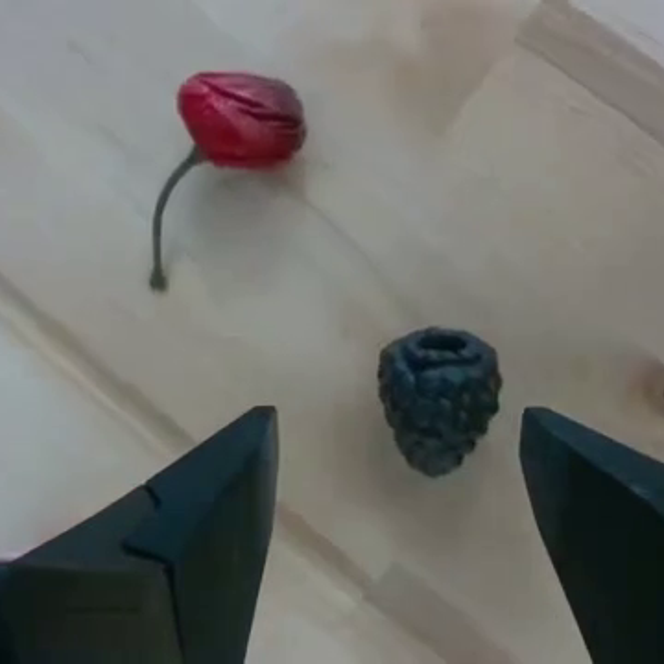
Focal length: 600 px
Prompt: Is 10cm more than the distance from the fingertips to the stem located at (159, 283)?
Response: Yes.

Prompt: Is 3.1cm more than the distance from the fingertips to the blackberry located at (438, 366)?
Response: Yes.

